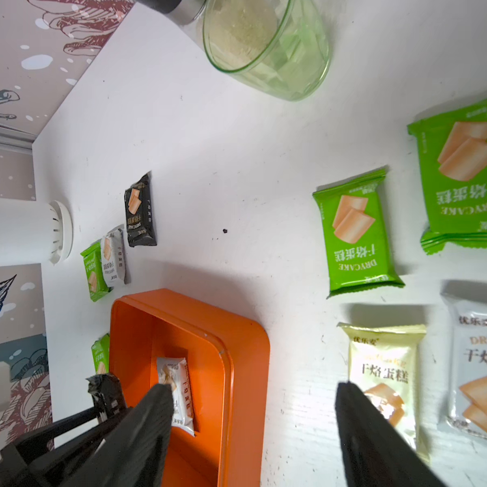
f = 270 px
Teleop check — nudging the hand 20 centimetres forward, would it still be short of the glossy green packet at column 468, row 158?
No

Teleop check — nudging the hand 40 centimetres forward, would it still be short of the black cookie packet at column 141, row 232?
No

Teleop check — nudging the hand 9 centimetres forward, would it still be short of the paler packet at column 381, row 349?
No

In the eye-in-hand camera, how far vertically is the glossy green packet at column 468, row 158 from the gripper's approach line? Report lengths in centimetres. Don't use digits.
Up by six centimetres

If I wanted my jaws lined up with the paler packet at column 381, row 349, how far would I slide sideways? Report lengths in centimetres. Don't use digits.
Right by nine centimetres

